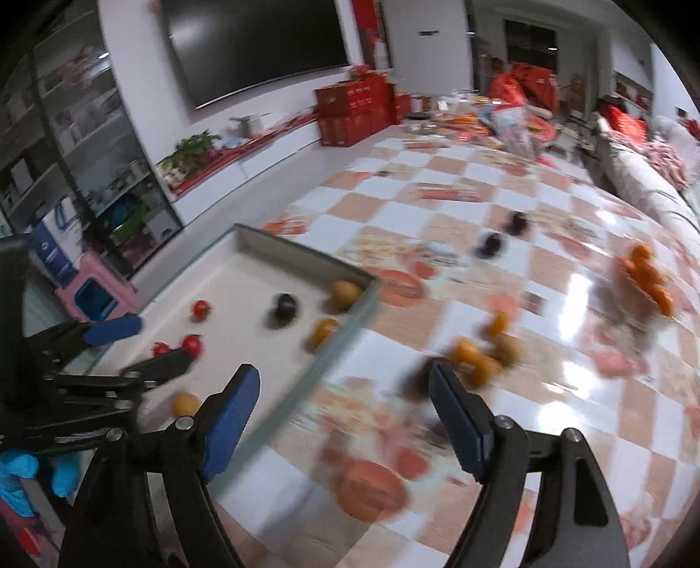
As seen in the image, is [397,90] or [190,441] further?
[397,90]

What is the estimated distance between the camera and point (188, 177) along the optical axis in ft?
4.819

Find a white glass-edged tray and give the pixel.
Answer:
(245,266)

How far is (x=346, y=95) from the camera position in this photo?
1.693 meters

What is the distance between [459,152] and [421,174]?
0.428ft

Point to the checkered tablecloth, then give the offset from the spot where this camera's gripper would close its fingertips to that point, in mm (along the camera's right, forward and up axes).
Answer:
[437, 196], offset (131, 211, 179)

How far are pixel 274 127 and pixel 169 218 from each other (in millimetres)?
1113

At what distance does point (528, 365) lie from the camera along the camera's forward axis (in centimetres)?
17.4

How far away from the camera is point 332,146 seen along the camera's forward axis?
6.907 ft

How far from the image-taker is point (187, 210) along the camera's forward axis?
146.9 centimetres

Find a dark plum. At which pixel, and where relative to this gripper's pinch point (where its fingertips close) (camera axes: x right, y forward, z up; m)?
(285, 304), offset (-0.049, 0.093, 0.031)

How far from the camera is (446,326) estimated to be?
0.213 meters

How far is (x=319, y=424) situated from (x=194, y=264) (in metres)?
0.228

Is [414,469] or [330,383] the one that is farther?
[330,383]

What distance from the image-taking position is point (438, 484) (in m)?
0.137

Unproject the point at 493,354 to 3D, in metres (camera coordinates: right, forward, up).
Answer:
(0.112, 0.175, -0.042)

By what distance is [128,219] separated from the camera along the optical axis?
118.9cm

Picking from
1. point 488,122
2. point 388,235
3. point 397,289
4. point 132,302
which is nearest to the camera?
point 397,289

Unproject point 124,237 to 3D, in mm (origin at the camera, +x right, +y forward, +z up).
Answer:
(-1332, 1198, 375)

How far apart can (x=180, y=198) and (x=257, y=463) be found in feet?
5.678
